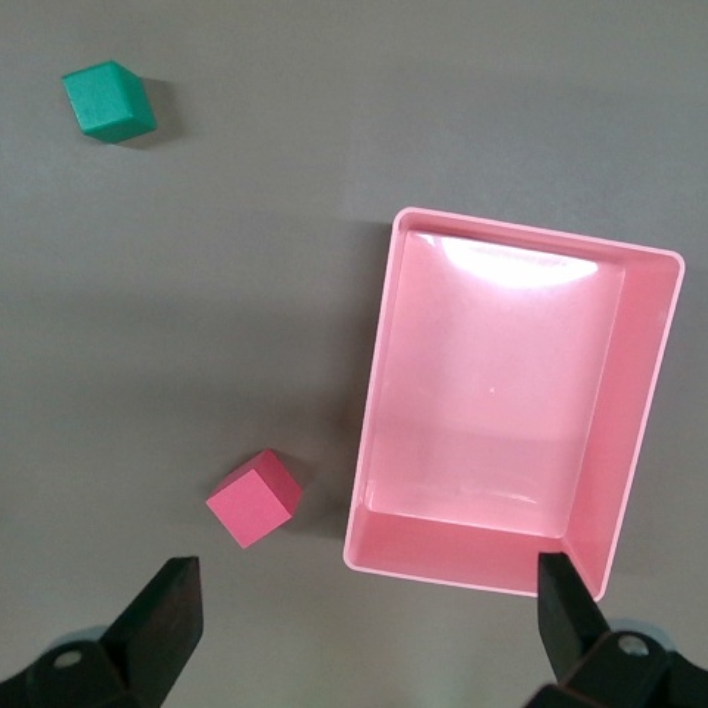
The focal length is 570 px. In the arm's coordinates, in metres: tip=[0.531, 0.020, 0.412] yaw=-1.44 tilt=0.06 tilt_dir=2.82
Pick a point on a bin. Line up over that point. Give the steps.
Bin: pixel (636, 428)
Where the gripper would land: (402, 346)
Gap right in the picture ≈ 0.205 m
Gap up in the picture ≈ -0.062 m
Picture right, in the arm's axes = (cos(yaw), sin(yaw)) = (cos(-1.44), sin(-1.44)) = (0.130, -0.991)
Picture up, in the arm's axes = (-sin(yaw), cos(yaw)) = (0.991, 0.130)
Move = gap right × picture right + gap up × picture up = 0.205 × (0.130, -0.991) + (-0.062) × (0.991, 0.130) = (-0.035, -0.211) m
Target = tip + move = (0.531, 0.020) + (-0.035, -0.211) = (0.496, -0.191) m
Length of the move = √((-0.035)² + (-0.211)²) = 0.214 m
Already lined up (within 0.02 m)? 0.214 ≥ 0.02, so no
